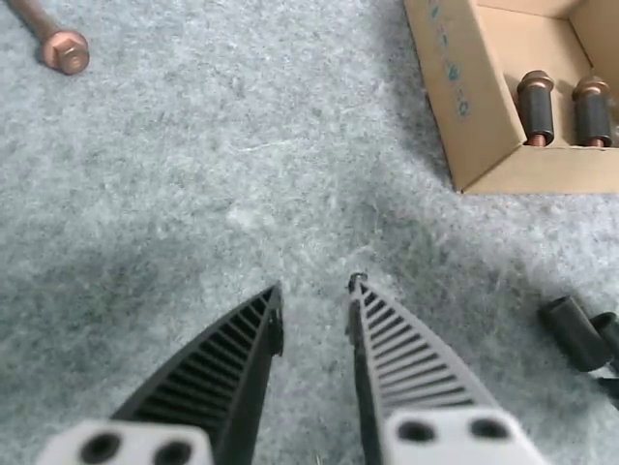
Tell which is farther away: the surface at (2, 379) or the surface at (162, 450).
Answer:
the surface at (2, 379)
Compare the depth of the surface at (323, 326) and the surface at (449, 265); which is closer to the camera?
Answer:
the surface at (323, 326)
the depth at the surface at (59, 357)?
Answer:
16.0 centimeters
